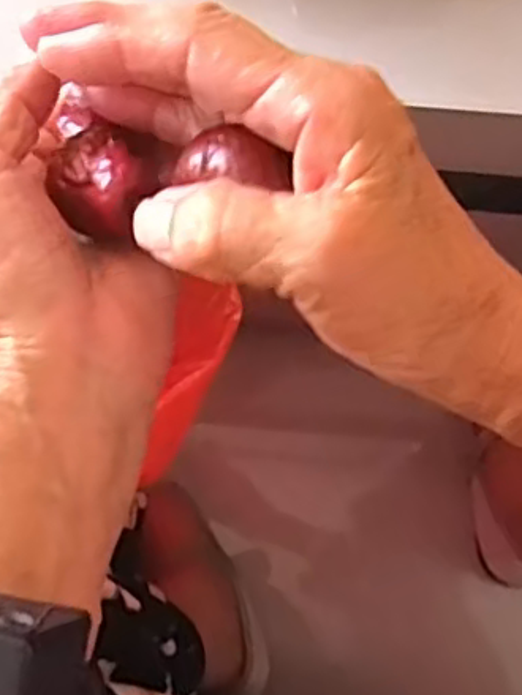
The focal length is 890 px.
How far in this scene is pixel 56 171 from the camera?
0.847 ft

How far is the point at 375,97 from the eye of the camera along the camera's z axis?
209mm

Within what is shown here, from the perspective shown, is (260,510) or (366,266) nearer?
(366,266)

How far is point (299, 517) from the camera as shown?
4.240 feet

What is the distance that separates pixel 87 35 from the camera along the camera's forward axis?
0.718 ft

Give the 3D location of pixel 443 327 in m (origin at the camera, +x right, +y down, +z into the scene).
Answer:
(0.044, -0.005, 0.216)

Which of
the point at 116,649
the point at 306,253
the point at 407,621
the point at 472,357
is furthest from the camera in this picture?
the point at 407,621

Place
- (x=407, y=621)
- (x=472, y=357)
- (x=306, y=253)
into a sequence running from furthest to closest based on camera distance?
(x=407, y=621)
(x=472, y=357)
(x=306, y=253)

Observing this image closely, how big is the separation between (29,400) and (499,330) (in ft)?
0.39

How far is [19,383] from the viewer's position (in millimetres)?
227

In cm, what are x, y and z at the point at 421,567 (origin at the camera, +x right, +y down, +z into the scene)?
(21.2, 28.8, 124.2)

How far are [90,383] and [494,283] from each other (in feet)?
0.35

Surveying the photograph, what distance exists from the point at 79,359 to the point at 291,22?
0.24 m

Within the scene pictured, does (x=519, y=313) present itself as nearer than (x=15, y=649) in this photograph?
No

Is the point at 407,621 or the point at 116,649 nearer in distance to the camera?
the point at 116,649

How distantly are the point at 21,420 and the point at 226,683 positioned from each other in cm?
46.2

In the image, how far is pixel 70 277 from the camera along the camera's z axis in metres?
0.24

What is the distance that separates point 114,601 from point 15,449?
19.3cm

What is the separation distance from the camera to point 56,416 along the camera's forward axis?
0.23m

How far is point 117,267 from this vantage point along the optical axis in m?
0.26

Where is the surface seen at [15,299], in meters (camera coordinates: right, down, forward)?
(-0.063, -0.013, 0.227)

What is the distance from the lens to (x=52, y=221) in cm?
24.1

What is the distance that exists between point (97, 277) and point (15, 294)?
30 millimetres
